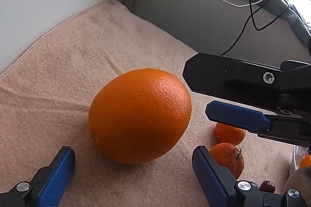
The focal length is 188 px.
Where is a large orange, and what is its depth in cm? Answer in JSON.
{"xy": [139, 115], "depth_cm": 10.5}
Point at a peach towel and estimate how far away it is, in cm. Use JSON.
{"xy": [16, 124], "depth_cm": 11.2}
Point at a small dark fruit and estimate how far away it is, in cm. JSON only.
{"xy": [266, 186], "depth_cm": 16.6}
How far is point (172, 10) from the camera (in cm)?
39.2
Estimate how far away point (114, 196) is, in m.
0.12
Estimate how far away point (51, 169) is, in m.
0.09
